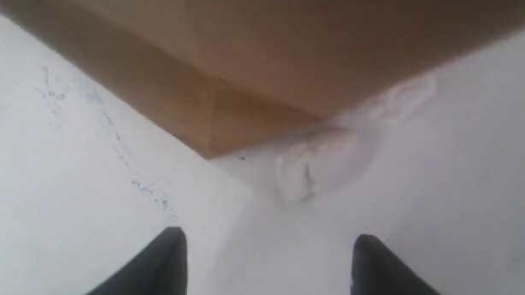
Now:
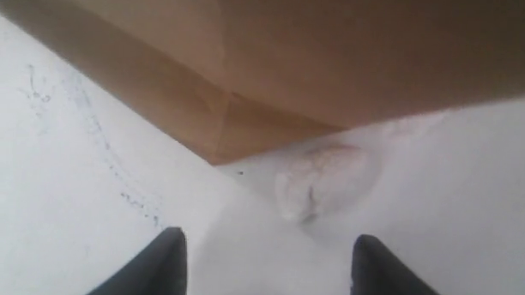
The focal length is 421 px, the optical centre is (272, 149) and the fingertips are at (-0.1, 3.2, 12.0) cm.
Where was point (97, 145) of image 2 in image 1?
[108, 138]
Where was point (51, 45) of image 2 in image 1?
[56, 46]
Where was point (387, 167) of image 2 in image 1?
[377, 147]
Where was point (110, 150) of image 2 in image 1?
[120, 142]
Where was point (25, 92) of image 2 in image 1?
[41, 91]
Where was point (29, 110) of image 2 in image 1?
[45, 107]
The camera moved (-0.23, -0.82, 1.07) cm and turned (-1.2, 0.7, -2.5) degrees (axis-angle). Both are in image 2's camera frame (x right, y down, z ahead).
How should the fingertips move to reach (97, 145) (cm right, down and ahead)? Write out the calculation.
In image 1: (108, 138)
Lens distortion: small
With the camera's turn undone = (108, 138) rotated by (1.2, -0.7, 2.5) degrees = (103, 122)
Shift in y = 122 - 145 = -23 px
Pixels from centre = 122 - 149 = -27 px
Depth = (focal length * move down - pixels from centre * move ahead) / shift = (421 * (-0.82) - (-27) * 1.07) / (-23) = (-345.22 - (-28.89)) / (-23) = -316.33 / (-23) = 13.8 cm
Right of the camera = (x - centre x) * depth / focal length = (97 - 272) * 13.8 / 421 = -5.7 cm
Down from the camera = (y - centre y) * depth / focal length = (145 - 149) * 13.8 / 421 = -0.1 cm
Offset = (right, down, depth) - fingertips = (-5.7, -0.1, 13.8) - (-0.1, 3.2, 12.0) = (-5.6, -3.3, 1.8) cm
Between the fingers? no
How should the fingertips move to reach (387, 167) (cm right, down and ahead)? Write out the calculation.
In image 1: (377, 147)
Lens distortion: small
With the camera's turn undone = (377, 147) rotated by (1.2, -0.7, 2.5) degrees = (372, 143)
Shift in y = 143 - 167 = -24 px
Pixels from centre = 143 - 149 = -6 px
Depth = (focal length * move down - pixels from centre * move ahead) / shift = (421 * (-0.82) - (-6) * 1.07) / (-24) = (-345.22 - (-6.42)) / (-24) = -338.8 / (-24) = 14.1 cm
Right of the camera = (x - centre x) * depth / focal length = (387 - 272) * 14.1 / 421 = 3.9 cm
Down from the camera = (y - centre y) * depth / focal length = (167 - 149) * 14.1 / 421 = 0.6 cm
Offset = (right, down, depth) - fingertips = (3.9, 0.6, 14.1) - (-0.1, 3.2, 12.0) = (4.0, -2.6, 2.1) cm
Between the fingers? no
